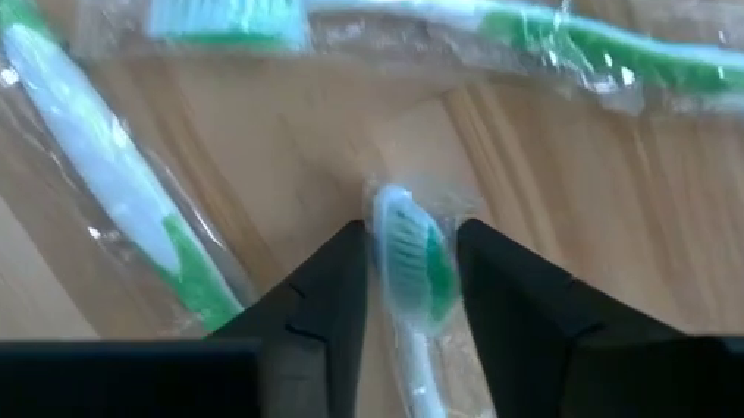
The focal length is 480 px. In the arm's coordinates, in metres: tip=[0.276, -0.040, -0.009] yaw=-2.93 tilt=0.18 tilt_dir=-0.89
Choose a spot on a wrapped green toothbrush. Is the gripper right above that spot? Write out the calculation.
Wrapped green toothbrush: at (404, 257)
Where the gripper would land: (420, 233)
Offset right in the picture ≈ -0.004 m
Offset up in the picture ≈ -0.002 m
Picture right, in the arm's axes = (cos(yaw), sin(yaw)) = (cos(-2.93), sin(-2.93)) = (-0.978, -0.210)
Picture up, in the arm's axes = (-sin(yaw), cos(yaw)) = (0.210, -0.978)
Move = offset right · picture right + offset up · picture up = -0.004 · (-0.978, -0.210) + (-0.002) · (0.210, -0.978) = (0.003, 0.003) m
Target = tip + move = (0.276, -0.040) + (0.003, 0.003) = (0.279, -0.037) m
Distance to move = √(0.003² + 0.003²) = 0.004 m
Lined up (within 0.02 m)? 0.004 < 0.02, so yes
